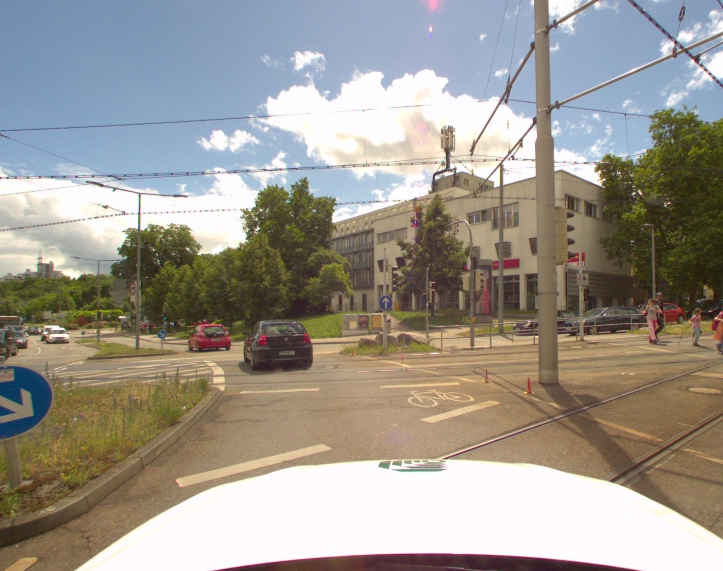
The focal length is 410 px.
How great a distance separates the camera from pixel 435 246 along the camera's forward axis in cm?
3297

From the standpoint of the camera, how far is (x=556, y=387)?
7.38 meters

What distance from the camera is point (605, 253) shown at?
38.4 metres

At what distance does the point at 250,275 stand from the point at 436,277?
16.3m

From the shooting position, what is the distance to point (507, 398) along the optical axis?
22.2 feet

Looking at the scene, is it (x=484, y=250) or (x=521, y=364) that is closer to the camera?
(x=521, y=364)

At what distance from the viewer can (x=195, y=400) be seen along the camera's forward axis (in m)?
7.63

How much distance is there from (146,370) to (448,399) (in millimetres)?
11929

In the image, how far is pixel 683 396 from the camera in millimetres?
6179

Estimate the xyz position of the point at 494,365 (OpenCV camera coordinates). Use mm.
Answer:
(3632, 2160, 10897)

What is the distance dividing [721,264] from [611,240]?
33.7 feet

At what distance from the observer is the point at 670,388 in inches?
267

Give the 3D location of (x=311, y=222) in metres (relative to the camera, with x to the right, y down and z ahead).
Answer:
(-6.44, -8.16, 56.45)

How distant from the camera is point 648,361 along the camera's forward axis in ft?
32.4

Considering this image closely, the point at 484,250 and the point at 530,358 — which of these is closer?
the point at 530,358

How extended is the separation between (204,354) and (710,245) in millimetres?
34789

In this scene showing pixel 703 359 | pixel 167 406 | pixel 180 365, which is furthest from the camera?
pixel 180 365

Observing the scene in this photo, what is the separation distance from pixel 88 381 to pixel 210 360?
6111 mm

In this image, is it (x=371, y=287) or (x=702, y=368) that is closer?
(x=702, y=368)

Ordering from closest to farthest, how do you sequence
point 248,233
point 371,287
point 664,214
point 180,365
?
point 180,365
point 664,214
point 248,233
point 371,287

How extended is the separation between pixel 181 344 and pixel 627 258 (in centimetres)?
4670

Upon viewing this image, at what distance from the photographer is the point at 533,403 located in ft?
20.7

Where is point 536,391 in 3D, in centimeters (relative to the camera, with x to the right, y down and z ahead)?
(316, 188, 709)
